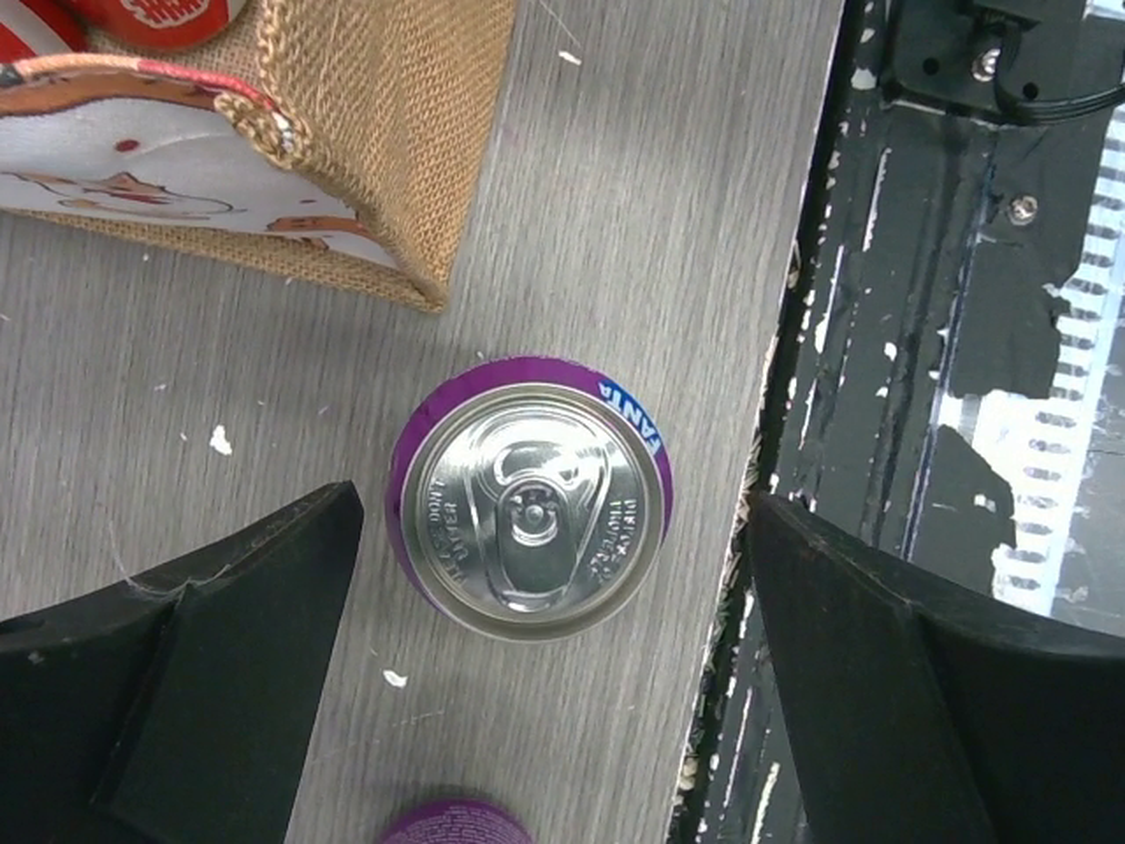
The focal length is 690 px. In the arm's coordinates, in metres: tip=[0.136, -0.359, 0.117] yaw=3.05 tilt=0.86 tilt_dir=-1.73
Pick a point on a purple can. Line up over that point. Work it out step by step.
Purple can: pixel (533, 510)
Spot straight below the gripper: (552, 503)
Offset right in the image: about -0.004 m
Offset up in the image: about 0.000 m
Image right, in the arm's axes = (cos(yaw), sin(yaw)) = (cos(3.05), sin(3.05)) = (-0.996, 0.091)
Image up, in the arm's axes = (-sin(yaw), cos(yaw)) = (-0.091, -0.996)
Move = offset right * image right + offset up * image up = -0.004 * (-0.996, 0.091) + 0.000 * (-0.091, -0.996) = (0.004, 0.000) m
Goal = tip + move = (0.136, -0.359) + (0.004, 0.000) = (0.140, -0.359) m
Distance to move = sqrt(0.004^2 + 0.000^2) = 0.004 m
Lined up before moving (within 0.02 m)? 0.004 < 0.02, so yes
